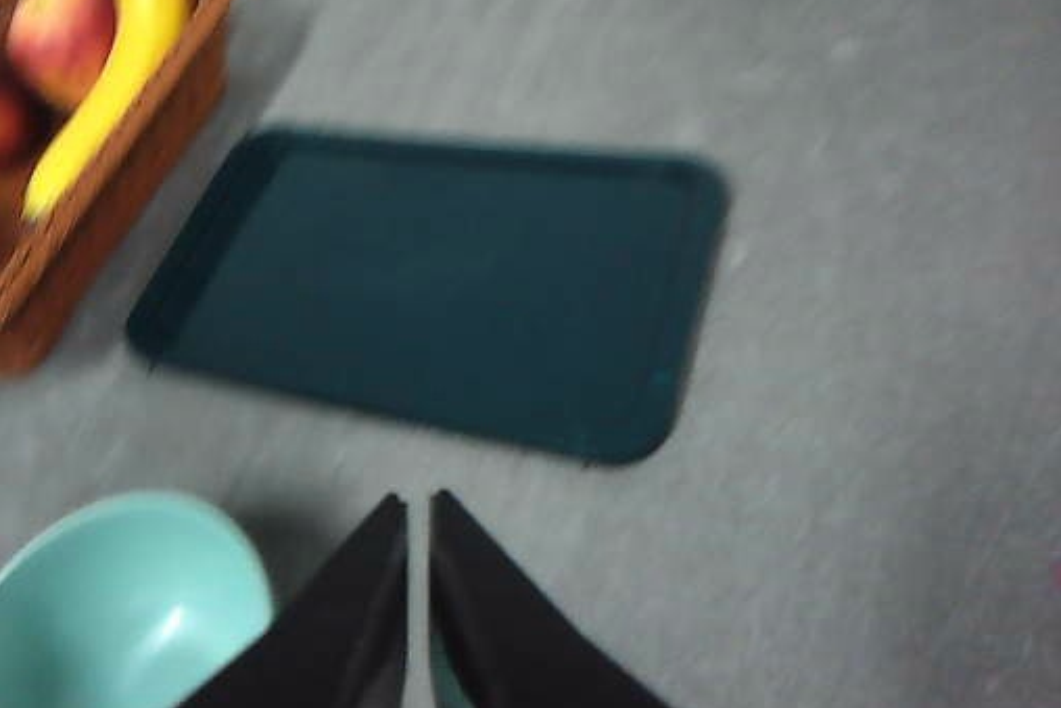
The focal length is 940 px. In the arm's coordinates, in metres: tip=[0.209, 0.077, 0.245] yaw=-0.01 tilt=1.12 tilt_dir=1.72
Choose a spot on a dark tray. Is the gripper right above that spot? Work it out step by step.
Dark tray: at (439, 285)
Spot straight below the gripper: below the picture
Error right in the picture ≈ -0.054 m
Error up in the picture ≈ 0.234 m
Picture right, in the arm's axes = (cos(yaw), sin(yaw)) = (cos(-0.01), sin(-0.01)) = (1.000, -0.010)
Picture up, in the arm's axes = (-sin(yaw), cos(yaw)) = (0.010, 1.000)
Move = error right × picture right + error up × picture up = -0.054 × (1.000, -0.010) + 0.234 × (0.010, 1.000) = (-0.052, 0.235) m
Target = tip + move = (0.209, 0.077) + (-0.052, 0.235) = (0.157, 0.312) m
Length of the move = √((-0.052)² + 0.235²) = 0.241 m
Lined up (within 0.02 m)? 0.241 ≥ 0.02, so no
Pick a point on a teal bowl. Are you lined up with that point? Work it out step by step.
Teal bowl: at (103, 635)
Spot straight below the gripper: below the picture
Error right in the picture ≈ -0.187 m
Error up in the picture ≈ 0.082 m
Picture right, in the arm's axes = (cos(yaw), sin(yaw)) = (cos(-0.01), sin(-0.01)) = (1.000, -0.010)
Picture up, in the arm's axes = (-sin(yaw), cos(yaw)) = (0.010, 1.000)
Move = error right × picture right + error up × picture up = -0.187 × (1.000, -0.010) + 0.082 × (0.010, 1.000) = (-0.186, 0.084) m
Target = tip + move = (0.209, 0.077) + (-0.186, 0.084) = (0.023, 0.161) m
Length of the move = √((-0.186)² + 0.084²) = 0.204 m
Lined up (within 0.02 m)? 0.204 ≥ 0.02, so no
